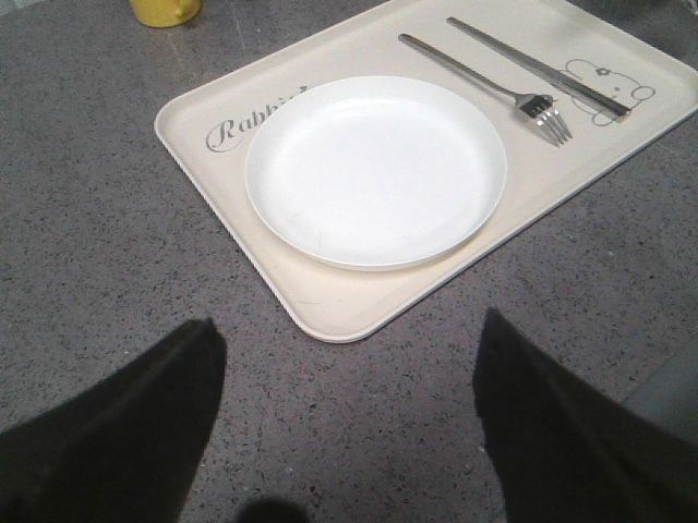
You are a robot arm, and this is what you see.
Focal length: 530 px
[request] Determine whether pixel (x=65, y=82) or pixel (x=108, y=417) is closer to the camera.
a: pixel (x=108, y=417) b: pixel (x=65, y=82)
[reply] a: pixel (x=108, y=417)
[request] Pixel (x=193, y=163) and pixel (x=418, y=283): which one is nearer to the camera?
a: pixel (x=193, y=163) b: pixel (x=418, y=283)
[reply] b: pixel (x=418, y=283)
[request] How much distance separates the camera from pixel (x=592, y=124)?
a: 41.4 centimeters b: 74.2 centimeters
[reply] a: 41.4 centimeters
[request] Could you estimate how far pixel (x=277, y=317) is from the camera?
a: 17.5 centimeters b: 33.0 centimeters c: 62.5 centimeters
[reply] b: 33.0 centimeters
